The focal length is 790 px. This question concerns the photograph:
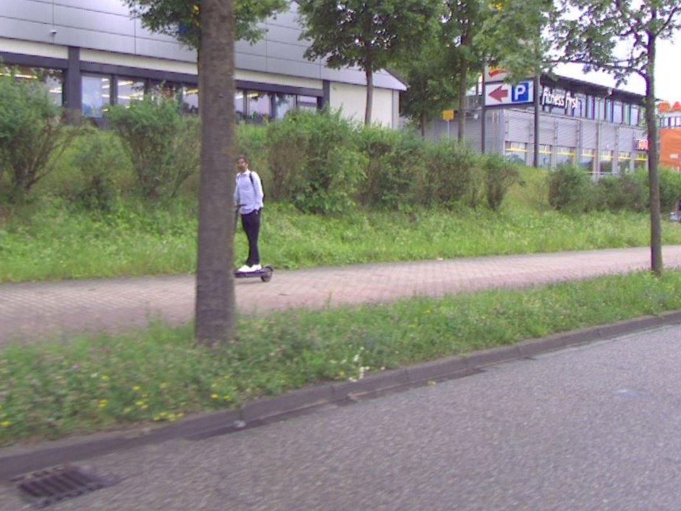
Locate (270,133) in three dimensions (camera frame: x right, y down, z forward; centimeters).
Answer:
(-180, -300, 1990)

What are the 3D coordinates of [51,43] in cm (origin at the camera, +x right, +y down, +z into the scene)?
(-957, -675, 2480)

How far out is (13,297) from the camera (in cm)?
959

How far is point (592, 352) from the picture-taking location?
9104 millimetres

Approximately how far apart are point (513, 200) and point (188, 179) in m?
14.6

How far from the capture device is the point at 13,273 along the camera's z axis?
37.4 ft

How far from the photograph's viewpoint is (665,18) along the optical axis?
13.4m

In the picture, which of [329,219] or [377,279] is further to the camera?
[329,219]

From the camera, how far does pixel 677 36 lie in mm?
13302

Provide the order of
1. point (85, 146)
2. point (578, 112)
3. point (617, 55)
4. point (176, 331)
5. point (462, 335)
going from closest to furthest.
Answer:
point (176, 331) → point (462, 335) → point (617, 55) → point (85, 146) → point (578, 112)

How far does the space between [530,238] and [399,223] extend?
11.8ft

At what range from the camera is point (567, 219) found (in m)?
29.5

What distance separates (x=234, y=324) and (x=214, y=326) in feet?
0.65

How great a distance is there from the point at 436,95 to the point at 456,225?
20.2 m

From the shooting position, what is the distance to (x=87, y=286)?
36.3 feet

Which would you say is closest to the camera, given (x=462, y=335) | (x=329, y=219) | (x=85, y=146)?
(x=462, y=335)

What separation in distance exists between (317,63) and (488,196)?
10.5m

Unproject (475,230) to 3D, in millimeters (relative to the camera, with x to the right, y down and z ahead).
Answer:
(4030, -742, 24798)

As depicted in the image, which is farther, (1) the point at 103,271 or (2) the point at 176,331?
(1) the point at 103,271

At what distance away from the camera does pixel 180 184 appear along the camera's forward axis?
17.8 m

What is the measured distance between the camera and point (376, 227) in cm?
2120

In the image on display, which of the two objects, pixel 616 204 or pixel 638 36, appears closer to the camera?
pixel 638 36

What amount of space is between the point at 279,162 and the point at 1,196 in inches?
289
